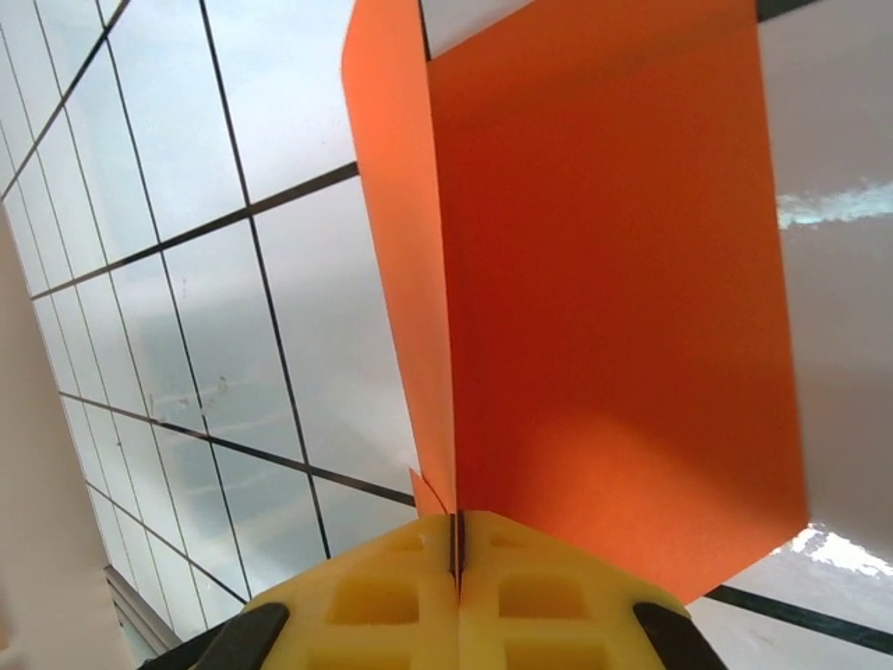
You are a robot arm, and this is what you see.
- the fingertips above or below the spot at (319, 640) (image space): above
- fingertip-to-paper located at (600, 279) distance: 5.6 centimeters
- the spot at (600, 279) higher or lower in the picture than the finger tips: higher
